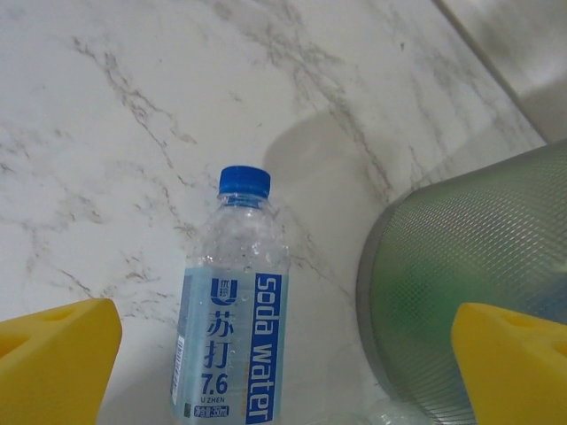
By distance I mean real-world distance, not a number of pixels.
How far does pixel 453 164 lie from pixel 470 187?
0.148 meters

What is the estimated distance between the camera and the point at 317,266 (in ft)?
0.895

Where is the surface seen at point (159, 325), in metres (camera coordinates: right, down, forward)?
(-0.076, 0.071, 0.215)

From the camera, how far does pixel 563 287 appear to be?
147 mm

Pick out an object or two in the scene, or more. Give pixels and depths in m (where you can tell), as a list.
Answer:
- marble tabletop (107, 106): 0.221 m
- bin (461, 249): 0.205 m
- clear soda water bottle (232, 328)

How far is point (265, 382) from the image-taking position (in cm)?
18.0

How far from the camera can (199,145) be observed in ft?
0.803

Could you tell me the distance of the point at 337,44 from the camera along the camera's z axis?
0.320m

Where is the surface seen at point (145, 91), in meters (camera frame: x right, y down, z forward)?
(-0.093, -0.081, 0.234)

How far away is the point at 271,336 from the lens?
0.611 ft

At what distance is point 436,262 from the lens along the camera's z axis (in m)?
0.220

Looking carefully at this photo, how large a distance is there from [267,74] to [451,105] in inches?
8.85

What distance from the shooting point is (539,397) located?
64 millimetres

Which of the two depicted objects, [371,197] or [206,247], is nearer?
[206,247]

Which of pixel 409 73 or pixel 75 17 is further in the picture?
pixel 409 73

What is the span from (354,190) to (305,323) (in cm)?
11.9

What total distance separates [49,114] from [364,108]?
249 millimetres
